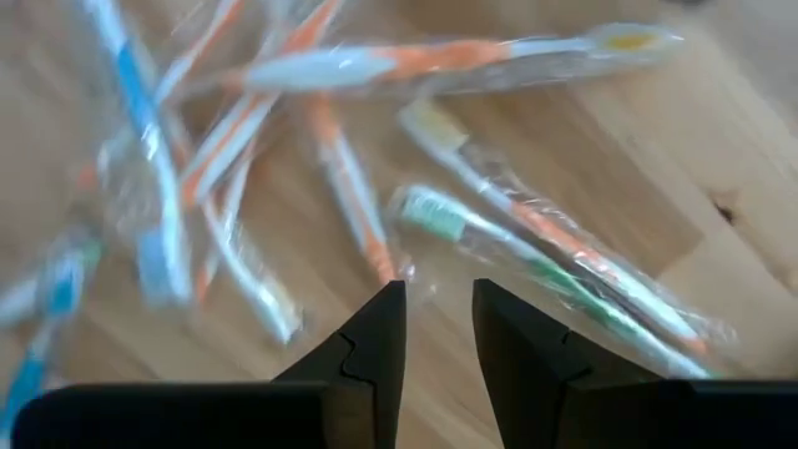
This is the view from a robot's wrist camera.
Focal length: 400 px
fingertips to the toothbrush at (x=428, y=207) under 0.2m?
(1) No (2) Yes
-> 2
